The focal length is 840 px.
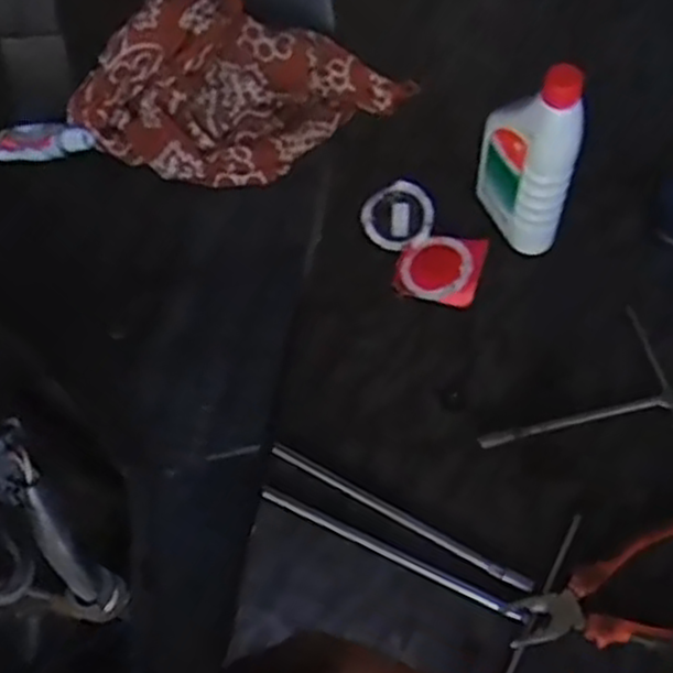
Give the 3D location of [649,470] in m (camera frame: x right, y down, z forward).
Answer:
(0.261, 0.112, 0.686)

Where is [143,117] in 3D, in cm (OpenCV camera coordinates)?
(-11.1, -12.6, 49.2)

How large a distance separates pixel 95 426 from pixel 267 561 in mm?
330

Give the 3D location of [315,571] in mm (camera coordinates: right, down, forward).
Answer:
(-16, 184, 653)

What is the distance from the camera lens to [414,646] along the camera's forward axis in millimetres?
632

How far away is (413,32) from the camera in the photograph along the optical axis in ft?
3.648

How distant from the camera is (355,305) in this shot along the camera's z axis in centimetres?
81.0

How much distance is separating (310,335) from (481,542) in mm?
257

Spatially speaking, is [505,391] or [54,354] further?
[505,391]

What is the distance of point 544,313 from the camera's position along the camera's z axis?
0.788 metres

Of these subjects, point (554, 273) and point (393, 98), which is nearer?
point (393, 98)

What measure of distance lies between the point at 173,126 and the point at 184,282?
0.322 feet

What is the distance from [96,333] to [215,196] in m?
0.119

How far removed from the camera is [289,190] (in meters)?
0.509

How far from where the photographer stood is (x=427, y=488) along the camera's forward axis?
681mm

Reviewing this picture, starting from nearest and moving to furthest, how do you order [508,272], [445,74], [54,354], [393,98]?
[54,354] → [393,98] → [508,272] → [445,74]

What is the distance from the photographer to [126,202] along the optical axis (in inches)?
19.07

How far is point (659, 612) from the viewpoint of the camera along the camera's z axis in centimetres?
60.8

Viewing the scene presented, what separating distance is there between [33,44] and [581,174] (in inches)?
22.65

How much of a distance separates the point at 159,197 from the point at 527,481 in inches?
14.97

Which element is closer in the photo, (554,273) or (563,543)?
(563,543)

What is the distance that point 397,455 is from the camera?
0.703 metres

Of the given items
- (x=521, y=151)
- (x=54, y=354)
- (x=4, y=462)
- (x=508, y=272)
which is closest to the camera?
(x=4, y=462)
